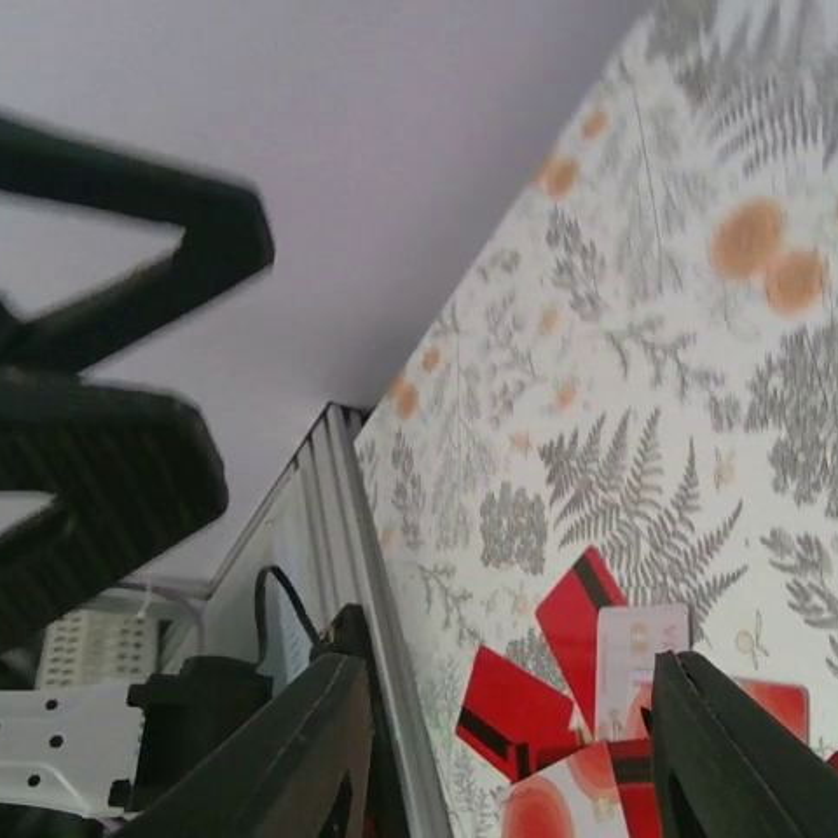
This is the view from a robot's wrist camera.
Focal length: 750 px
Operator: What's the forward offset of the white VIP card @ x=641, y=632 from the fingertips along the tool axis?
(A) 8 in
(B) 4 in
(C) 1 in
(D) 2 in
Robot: (A)
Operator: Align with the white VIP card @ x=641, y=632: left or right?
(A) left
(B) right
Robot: (B)
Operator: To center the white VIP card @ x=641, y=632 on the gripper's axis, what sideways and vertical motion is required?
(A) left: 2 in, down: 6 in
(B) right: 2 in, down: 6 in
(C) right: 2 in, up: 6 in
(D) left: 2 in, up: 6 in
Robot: (B)
